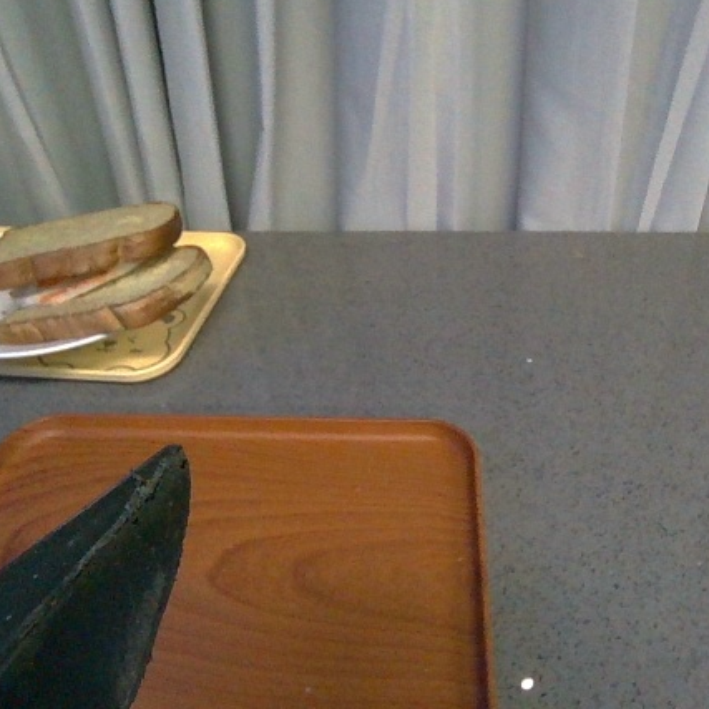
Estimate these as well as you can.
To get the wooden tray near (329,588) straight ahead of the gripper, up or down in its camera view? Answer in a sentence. In my own camera frame, to point at the wooden tray near (329,588) I have to go down.
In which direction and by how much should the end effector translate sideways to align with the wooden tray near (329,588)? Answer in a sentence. Relative to the jaws, the side-to-side position of the wooden tray near (329,588) is 0.050 metres left.
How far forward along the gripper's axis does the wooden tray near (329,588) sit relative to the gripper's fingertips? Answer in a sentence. The forward offset of the wooden tray near (329,588) from the gripper's fingertips along the tool axis is 0.152 metres.
